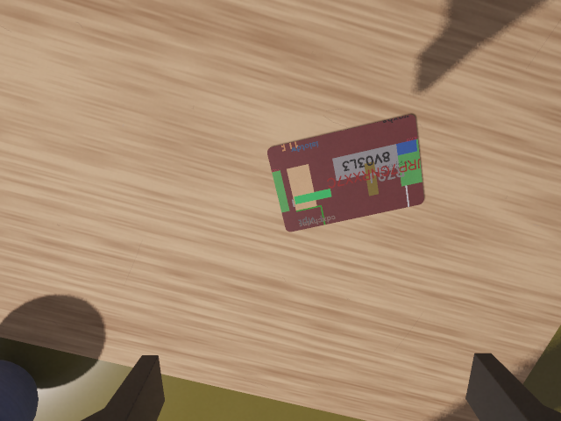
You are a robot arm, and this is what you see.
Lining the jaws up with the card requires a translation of 29 mm right and 46 mm up.
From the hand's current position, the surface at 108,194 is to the left.
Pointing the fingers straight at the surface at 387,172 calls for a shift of 51 mm right and 47 mm up.
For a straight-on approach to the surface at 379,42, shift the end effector 41 mm right and 116 mm up.
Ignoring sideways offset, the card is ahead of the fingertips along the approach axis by 108 mm.
